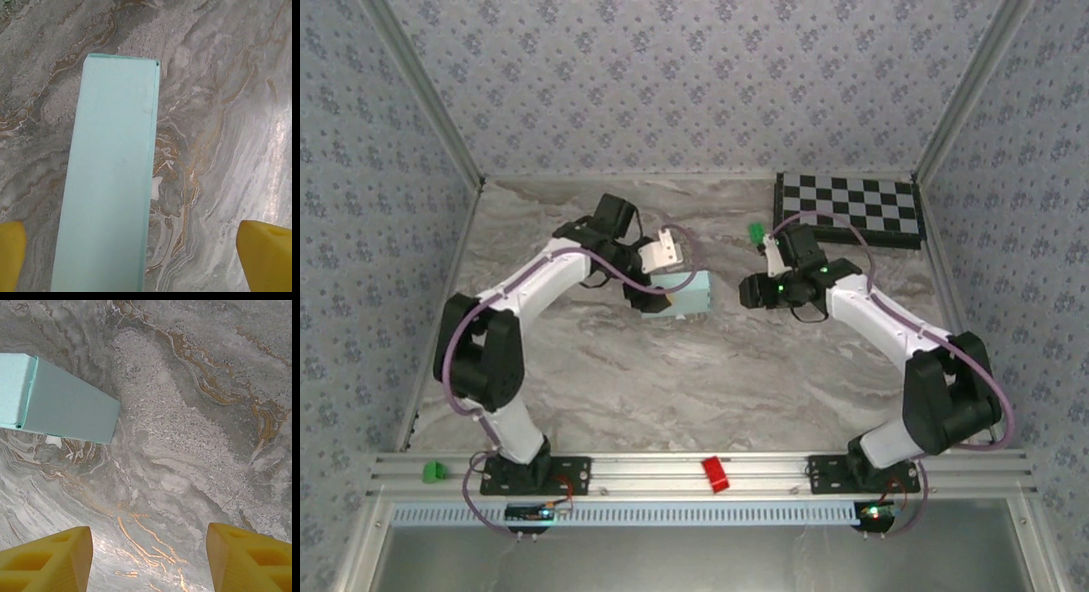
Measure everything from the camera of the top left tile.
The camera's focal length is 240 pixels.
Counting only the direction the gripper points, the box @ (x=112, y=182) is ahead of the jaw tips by 0.03 m.
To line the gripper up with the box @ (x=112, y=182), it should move 0.01 m to the left and 0.01 m up.
